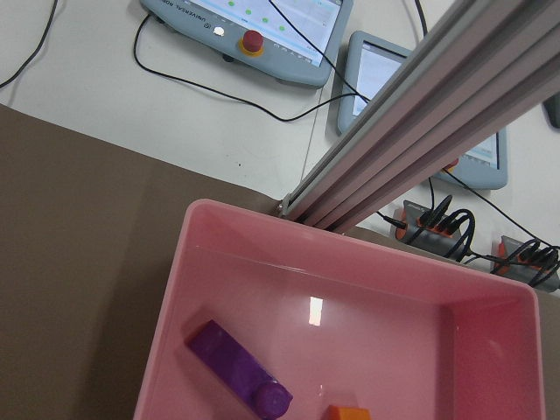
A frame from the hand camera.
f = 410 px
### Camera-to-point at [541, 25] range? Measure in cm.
Around 19.1cm.

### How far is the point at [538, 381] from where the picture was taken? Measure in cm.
Around 36.3cm.

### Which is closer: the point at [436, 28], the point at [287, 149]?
The point at [436, 28].

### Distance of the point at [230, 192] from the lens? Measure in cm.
Around 43.6cm.

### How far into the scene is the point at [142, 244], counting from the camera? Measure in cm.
Around 39.5cm.

